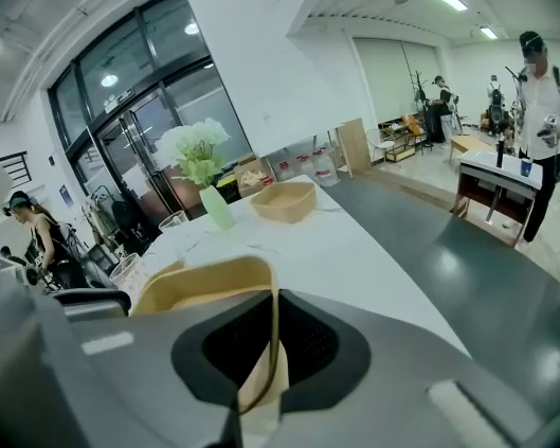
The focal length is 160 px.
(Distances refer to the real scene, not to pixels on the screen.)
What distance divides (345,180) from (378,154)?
131.9 cm

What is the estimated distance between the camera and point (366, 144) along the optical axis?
2.524 m

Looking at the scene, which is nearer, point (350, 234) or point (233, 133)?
point (350, 234)

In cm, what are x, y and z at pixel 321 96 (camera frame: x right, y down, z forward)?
(67.2, -202.7, 209.7)

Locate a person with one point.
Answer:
[537, 96]

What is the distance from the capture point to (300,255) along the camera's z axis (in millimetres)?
261

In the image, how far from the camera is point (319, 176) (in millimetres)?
2088

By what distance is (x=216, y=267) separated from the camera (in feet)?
0.482

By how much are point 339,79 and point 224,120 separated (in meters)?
2.047

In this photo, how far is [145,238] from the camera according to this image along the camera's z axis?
8.456ft

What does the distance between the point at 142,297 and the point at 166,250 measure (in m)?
0.399

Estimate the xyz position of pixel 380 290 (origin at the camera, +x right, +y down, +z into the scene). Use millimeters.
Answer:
(116, 78, 163)

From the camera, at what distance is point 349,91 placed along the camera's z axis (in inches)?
83.08

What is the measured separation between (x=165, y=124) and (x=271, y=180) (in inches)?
87.00

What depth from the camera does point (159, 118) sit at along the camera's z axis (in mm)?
1976

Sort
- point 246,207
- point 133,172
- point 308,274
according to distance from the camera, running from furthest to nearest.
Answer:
1. point 133,172
2. point 246,207
3. point 308,274

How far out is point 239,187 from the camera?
2031 mm

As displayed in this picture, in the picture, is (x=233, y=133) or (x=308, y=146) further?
(x=233, y=133)
